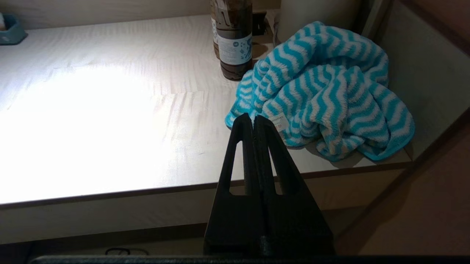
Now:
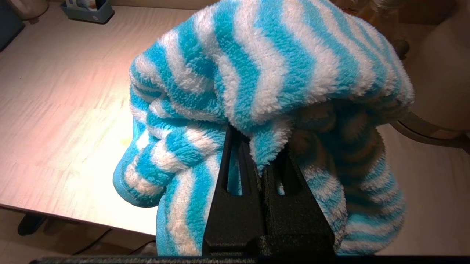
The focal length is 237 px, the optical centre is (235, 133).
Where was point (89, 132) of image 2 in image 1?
[4, 129]
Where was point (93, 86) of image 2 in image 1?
[7, 92]
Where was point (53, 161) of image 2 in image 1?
out of view
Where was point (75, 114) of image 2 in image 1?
out of view
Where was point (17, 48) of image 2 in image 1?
out of view
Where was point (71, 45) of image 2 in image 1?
out of view
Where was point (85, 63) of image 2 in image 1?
out of view
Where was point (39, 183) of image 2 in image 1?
out of view
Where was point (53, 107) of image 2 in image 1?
out of view
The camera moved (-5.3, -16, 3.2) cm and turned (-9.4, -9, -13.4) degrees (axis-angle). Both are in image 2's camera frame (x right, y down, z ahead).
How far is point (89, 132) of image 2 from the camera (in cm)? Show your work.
Same point in image 1: (4, 129)
Lens distortion: small
Corrected for the turn = (4, 129) rotated by (9.4, 9, 13.4) degrees = (72, 48)
Shift in y = 48 - 132 = -84 px
Pixels from centre = 48 - 133 = -85 px
Depth = (focal length × move down - pixels from centre × move ahead) / shift = (237 × (-16) - (-85) × 3.2) / (-84) = (-3792 - (-272)) / (-84) = -3520 / (-84) = 41.9 cm
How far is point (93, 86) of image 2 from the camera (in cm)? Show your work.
Same point in image 1: (7, 92)
Lens distortion: small
Corrected for the turn = (7, 92) rotated by (9.4, 9, 13.4) degrees = (78, 13)
Shift in y = 13 - 86 = -73 px
Pixels from centre = 13 - 133 = -120 px
Depth = (focal length × move down - pixels from centre × move ahead) / shift = (237 × (-16) - (-120) × 3.2) / (-73) = (-3792 - (-384)) / (-73) = -3408 / (-73) = 46.7 cm
